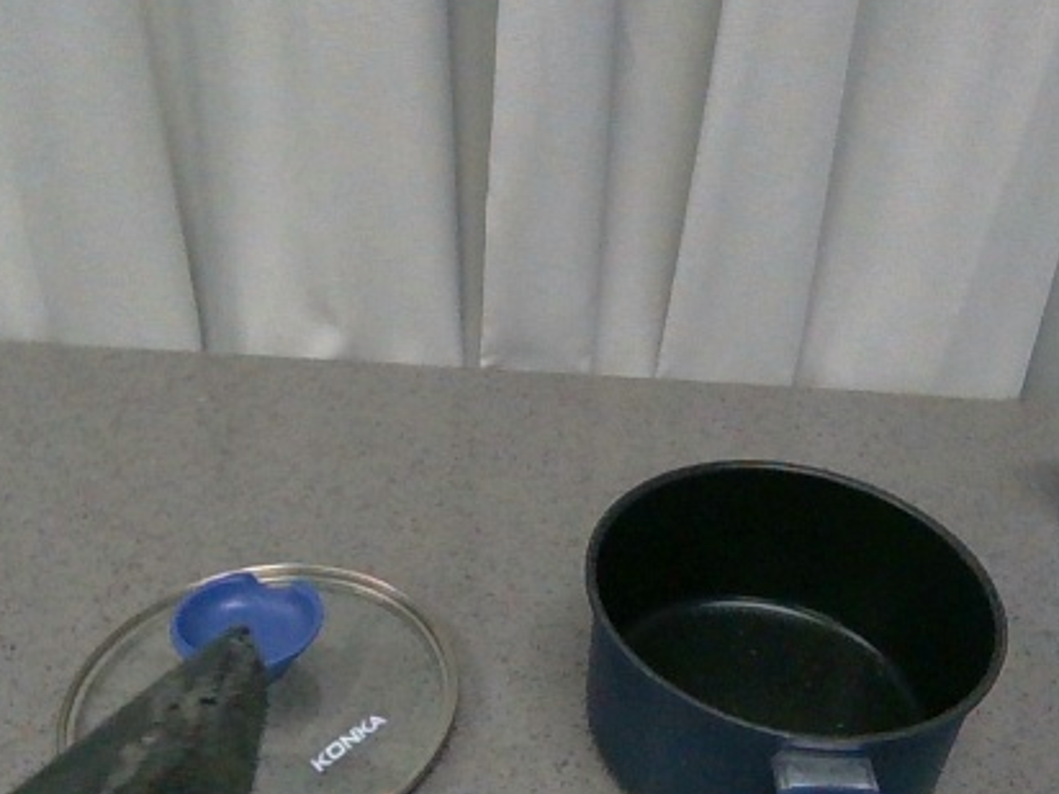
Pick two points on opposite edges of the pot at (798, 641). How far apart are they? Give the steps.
Actual span ≈ 13.0 cm
Edges: (610, 769), (942, 769)
Span in the image = 942 - 610 = 332 px
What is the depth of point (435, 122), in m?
0.634
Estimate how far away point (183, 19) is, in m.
0.615
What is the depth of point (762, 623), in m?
0.517
